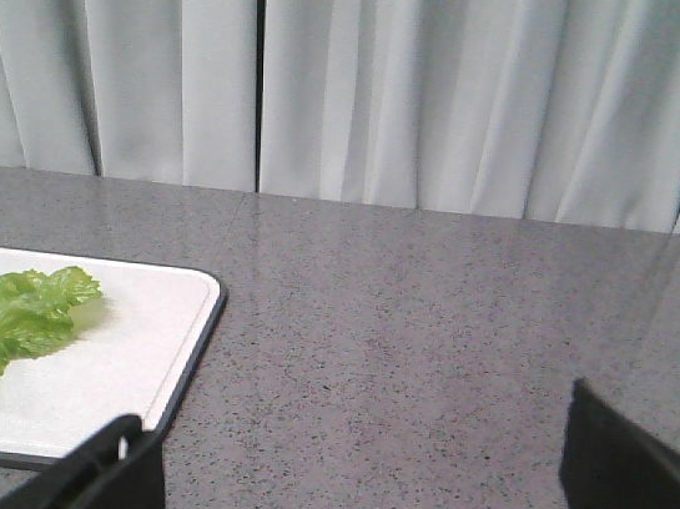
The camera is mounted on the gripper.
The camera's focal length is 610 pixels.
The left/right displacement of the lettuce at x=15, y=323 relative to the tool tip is 25.5 centimeters left.
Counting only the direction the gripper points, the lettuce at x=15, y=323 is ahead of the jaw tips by 32.6 centimeters.
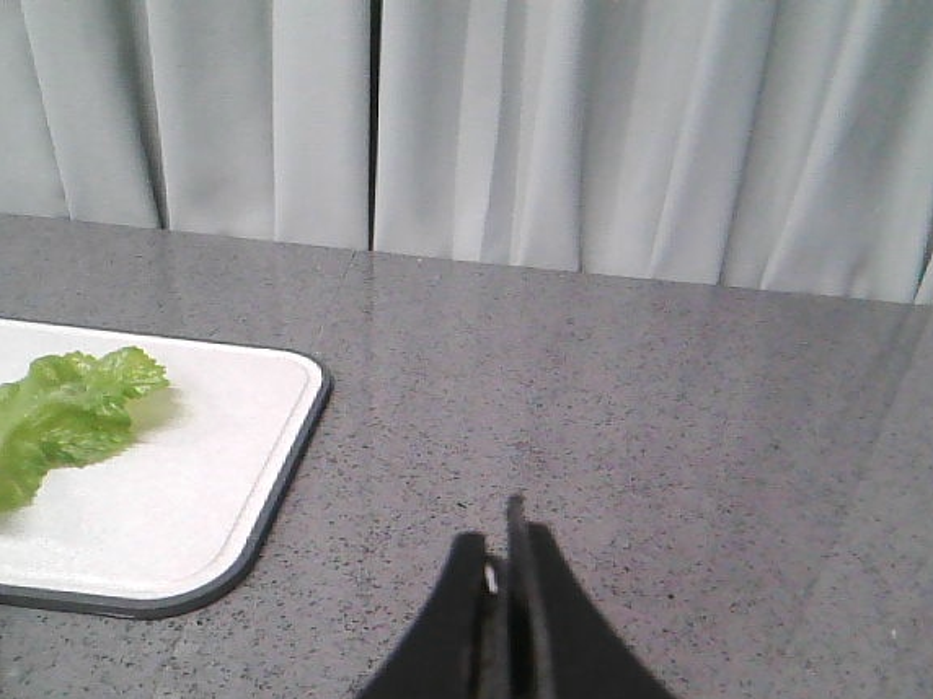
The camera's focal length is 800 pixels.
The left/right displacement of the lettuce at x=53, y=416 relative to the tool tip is 25.6 centimeters left.
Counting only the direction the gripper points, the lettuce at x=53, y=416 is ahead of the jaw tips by 32.7 centimeters.
